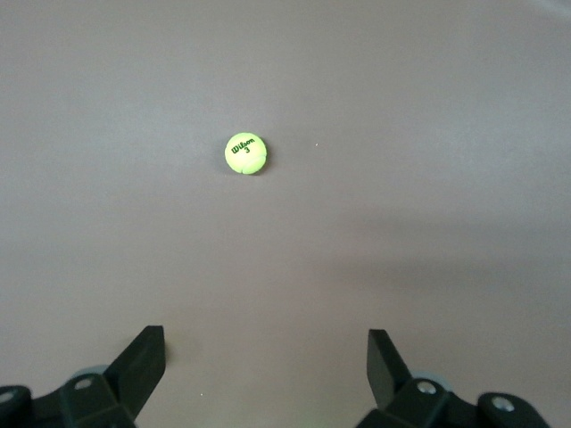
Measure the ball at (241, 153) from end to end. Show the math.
True size ≈ 6.7 cm
Opposite edges: (225, 153), (266, 153)
Size in the image = 266 - 225 = 41 px
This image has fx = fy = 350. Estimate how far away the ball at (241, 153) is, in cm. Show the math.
Distance = focal length × true size / size in the image = 350 × 6.7 / 41 = 57.2 cm
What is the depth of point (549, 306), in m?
0.64
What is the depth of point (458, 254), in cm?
63.2
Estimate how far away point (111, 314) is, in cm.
66.1
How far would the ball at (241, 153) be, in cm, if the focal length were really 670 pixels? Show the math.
Distance = focal length × true size / size in the image = 670 × 6.7 / 41 = 109.5 cm
